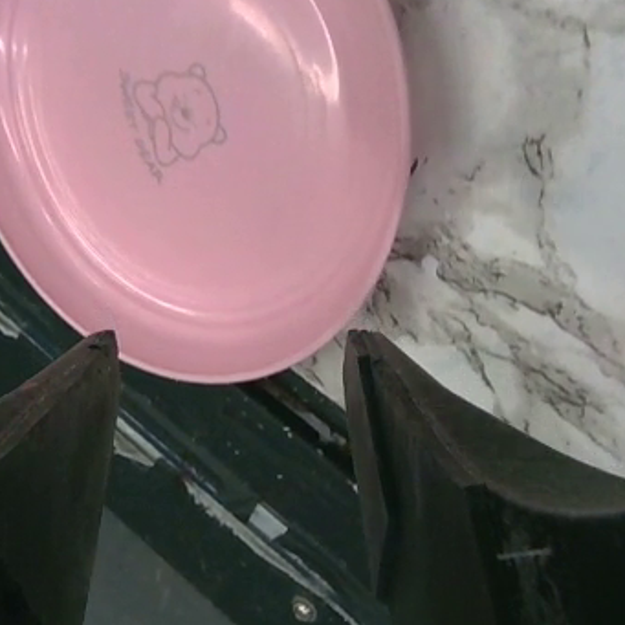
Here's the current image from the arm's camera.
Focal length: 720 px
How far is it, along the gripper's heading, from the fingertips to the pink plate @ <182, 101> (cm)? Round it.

14 cm

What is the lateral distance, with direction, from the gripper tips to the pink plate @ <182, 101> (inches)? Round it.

1 in to the left

